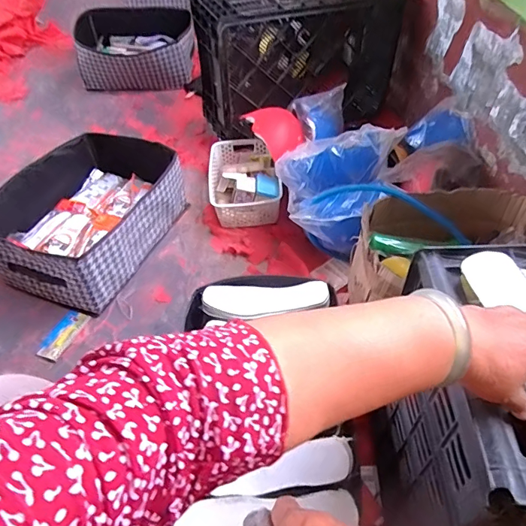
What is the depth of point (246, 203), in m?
1.226
